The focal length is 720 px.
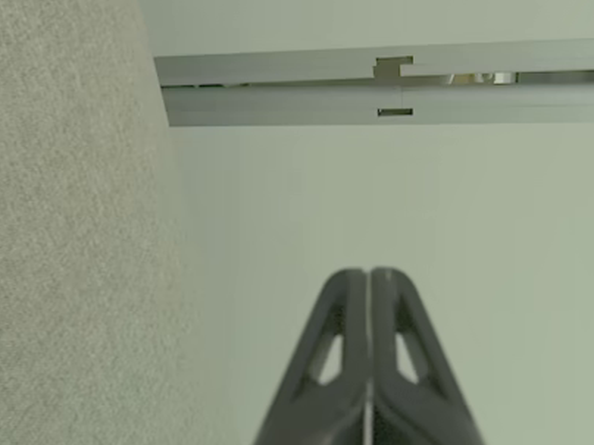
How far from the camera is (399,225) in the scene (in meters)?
0.762

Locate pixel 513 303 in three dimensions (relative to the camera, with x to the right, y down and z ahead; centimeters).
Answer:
(24.6, 9.2, 79.4)

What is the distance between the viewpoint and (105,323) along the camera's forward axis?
0.303 metres

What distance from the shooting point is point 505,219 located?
740mm

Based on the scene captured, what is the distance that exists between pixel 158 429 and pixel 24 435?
0.117 m

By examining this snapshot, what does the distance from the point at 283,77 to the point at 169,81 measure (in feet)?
0.371

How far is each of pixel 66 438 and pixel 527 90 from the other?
538mm

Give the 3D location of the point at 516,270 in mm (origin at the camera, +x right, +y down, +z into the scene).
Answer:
(241, 53, 770)

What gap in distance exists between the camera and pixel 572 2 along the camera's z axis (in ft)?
2.020

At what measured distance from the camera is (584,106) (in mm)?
667

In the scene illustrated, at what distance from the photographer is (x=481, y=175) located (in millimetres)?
719

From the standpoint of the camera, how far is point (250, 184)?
769 millimetres

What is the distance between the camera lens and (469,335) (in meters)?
0.824

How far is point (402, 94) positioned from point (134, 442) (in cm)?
45.7

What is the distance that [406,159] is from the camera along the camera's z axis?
0.724 metres

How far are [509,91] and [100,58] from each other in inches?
17.94

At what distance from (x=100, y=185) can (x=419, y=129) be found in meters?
0.456

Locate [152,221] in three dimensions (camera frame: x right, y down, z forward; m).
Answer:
(-0.070, 0.000, 0.359)
